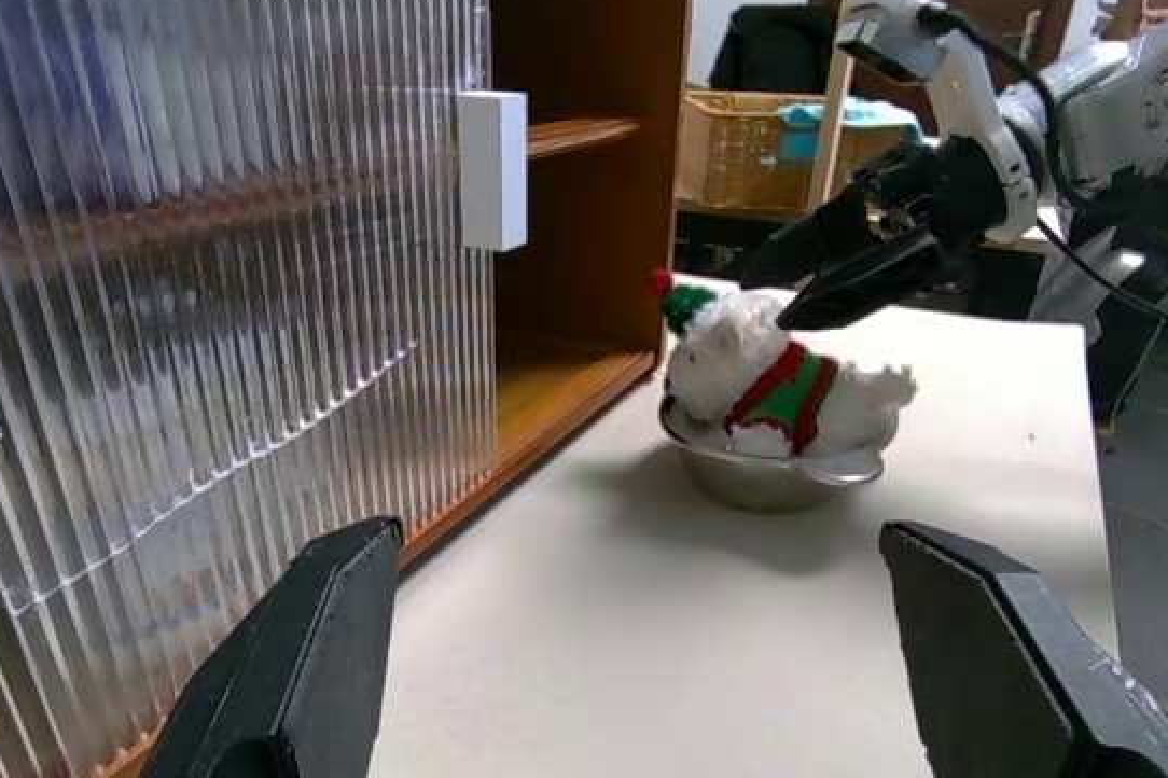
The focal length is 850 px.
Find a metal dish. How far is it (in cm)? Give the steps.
Position in the image: (748, 481)
Edge pixels: (682, 451), (882, 468)
Size in the image = √((882 − 682)² + (468 − 451)²) = 201 px
Real size ≈ 9.3 cm
Depth = focal length × real size / size in the image = 850 × 9.3 / 201 = 39.3 cm
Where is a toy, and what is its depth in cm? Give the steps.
Position in the image: (783, 399)
Edge pixels: (677, 335), (886, 442)
Size in the image = √((886 − 677)² + (442 − 335)²) = 235 px
Real size ≈ 12.0 cm
Depth = focal length × real size / size in the image = 850 × 12.0 / 235 = 43.4 cm
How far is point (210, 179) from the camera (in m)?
0.242
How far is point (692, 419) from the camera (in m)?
0.434
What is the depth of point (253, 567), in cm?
29.0
